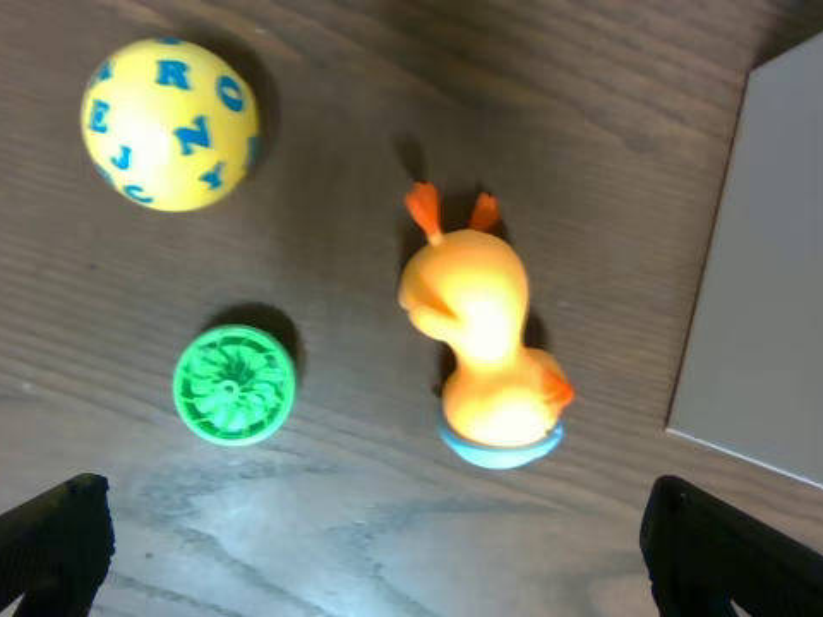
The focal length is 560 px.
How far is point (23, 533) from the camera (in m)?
0.073
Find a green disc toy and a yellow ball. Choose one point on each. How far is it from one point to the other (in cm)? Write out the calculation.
Green disc toy: at (234, 371), depth ~ 23.5 cm
Yellow ball: at (168, 120), depth ~ 19.4 cm
Difference in the image plane ~ 9.3 cm
Depth difference = 23.5 - 19.4 = 4.1 cm
Distance = sqrt(difference in the image plane**2 + depth difference**2) = sqrt(9.3**2 + 4.1**2) = 10.2 cm
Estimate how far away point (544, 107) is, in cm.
27.0
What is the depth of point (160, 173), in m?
0.202
